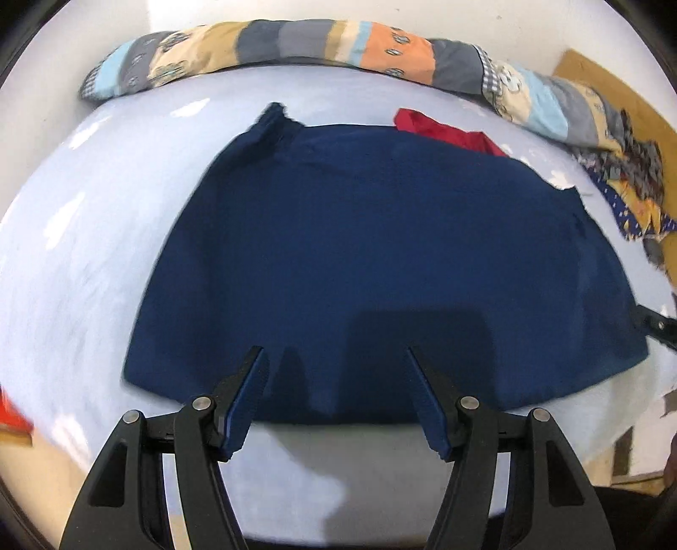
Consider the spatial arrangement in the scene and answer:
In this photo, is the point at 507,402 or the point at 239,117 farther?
the point at 239,117

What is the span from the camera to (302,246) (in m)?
0.188

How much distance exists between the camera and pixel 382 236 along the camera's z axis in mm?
196

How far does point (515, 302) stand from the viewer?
0.609ft

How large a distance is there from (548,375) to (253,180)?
310 mm

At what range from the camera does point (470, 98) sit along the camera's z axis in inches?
18.82

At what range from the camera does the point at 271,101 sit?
1.195 ft

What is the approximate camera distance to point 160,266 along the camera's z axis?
15.6 centimetres

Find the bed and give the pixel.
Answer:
[84,253]

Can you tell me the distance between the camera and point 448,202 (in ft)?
0.702

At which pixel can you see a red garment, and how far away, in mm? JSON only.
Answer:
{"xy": [448, 132], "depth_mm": 320}

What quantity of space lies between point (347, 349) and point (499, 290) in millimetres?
140

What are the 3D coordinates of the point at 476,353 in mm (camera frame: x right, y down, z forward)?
(100, 50, 163)

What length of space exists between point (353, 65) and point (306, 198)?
1.721 ft

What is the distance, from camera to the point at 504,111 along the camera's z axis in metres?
0.450

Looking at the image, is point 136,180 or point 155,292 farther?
point 136,180

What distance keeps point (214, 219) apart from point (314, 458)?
187 millimetres

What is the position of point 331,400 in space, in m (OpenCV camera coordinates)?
(-0.003, 0.069, 0.142)
